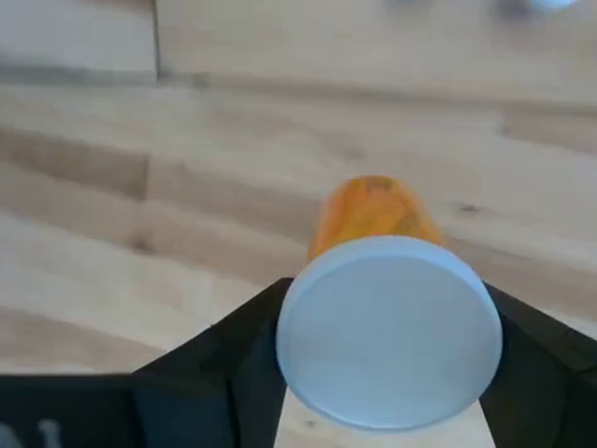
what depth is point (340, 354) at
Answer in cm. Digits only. 8.0
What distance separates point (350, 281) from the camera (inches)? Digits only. 3.0
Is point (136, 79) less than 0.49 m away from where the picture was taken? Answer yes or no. yes
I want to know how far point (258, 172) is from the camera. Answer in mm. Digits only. 295
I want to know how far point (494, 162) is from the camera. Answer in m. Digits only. 0.253
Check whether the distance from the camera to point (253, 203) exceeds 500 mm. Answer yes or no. no
